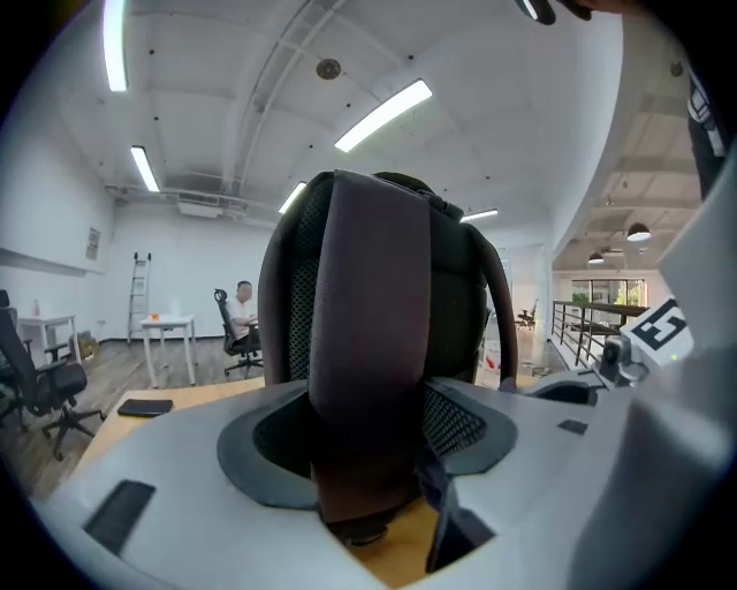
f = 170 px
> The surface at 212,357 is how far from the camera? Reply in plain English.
Seen from the camera, the surface at 212,357 lies at a depth of 221.4 cm.
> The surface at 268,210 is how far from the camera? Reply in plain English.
Seen from the camera, the surface at 268,210 lies at a depth of 374.0 cm.
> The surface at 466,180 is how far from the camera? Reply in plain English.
Seen from the camera, the surface at 466,180 lies at a depth of 327.0 cm.
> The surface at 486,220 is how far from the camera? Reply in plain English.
Seen from the camera, the surface at 486,220 lies at a depth of 419.4 cm.
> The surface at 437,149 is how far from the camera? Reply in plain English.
Seen from the camera, the surface at 437,149 lies at a depth of 254.1 cm.
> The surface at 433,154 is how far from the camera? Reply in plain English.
Seen from the camera, the surface at 433,154 lies at a depth of 270.3 cm.
